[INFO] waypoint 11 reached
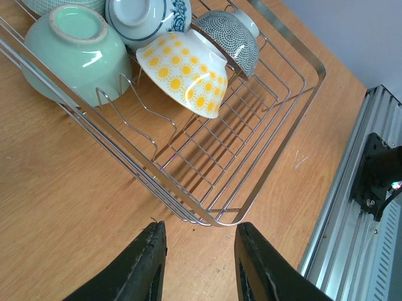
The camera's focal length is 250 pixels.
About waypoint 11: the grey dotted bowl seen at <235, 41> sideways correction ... right: 0.041 m
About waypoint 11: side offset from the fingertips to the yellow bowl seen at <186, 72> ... left: 0.016 m
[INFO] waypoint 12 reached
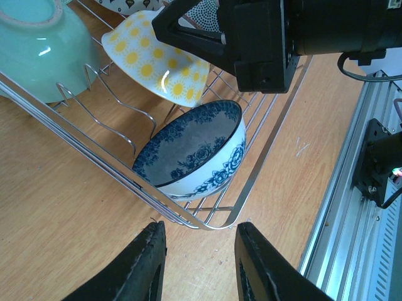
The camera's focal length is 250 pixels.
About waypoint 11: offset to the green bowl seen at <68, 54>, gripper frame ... left: 0.127 m; up: 0.052 m; forward: 0.175 m
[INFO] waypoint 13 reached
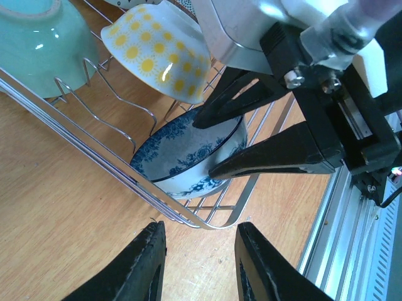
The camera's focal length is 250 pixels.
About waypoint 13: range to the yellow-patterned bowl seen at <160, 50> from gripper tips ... 0.164 m
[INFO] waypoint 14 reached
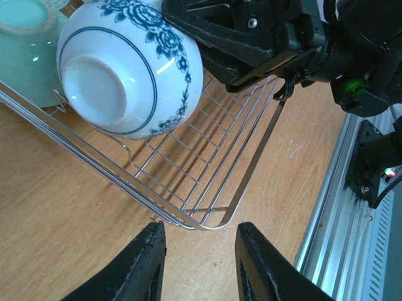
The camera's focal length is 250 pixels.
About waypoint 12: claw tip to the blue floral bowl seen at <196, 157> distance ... 0.179 m
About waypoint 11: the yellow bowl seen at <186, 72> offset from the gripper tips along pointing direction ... 0.177 m
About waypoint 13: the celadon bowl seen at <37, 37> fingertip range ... 0.212 m
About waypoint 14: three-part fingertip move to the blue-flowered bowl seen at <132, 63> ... left: 0.042 m; up: 0.054 m; forward: 0.085 m
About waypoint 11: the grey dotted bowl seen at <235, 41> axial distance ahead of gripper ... 0.262 m
